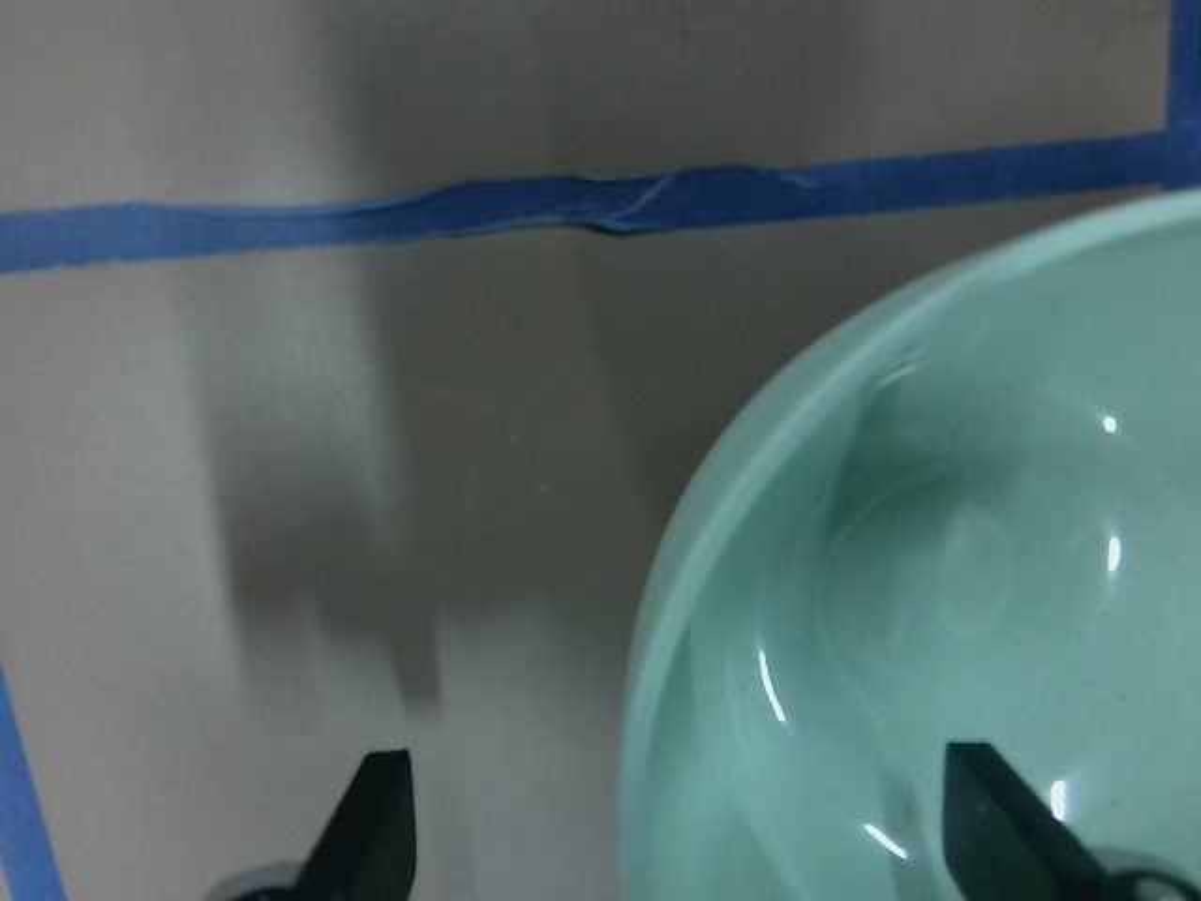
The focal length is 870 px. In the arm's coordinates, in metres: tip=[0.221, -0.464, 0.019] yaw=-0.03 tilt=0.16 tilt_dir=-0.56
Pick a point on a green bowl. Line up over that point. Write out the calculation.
Green bowl: pixel (931, 545)
Spot straight below the gripper: (673, 766)
Gap right in the image ≈ 0.055 m
Gap up in the image ≈ 0.035 m
Image right, in the arm's axes = (cos(yaw), sin(yaw)) = (cos(-0.03), sin(-0.03)) = (1.000, -0.030)
Image up, in the arm's axes = (-sin(yaw), cos(yaw)) = (0.030, 1.000)
Move = gap right × image right + gap up × image up = 0.055 × (1.000, -0.030) + 0.035 × (0.030, 1.000) = (0.056, 0.033) m
New position = tip + move = (0.221, -0.464) + (0.056, 0.033) = (0.277, -0.431) m
Length of the move = √(0.056² + 0.033²) = 0.065 m
Lined up to begin with (within 0.02 m)? 0.065 ≥ 0.02, so no
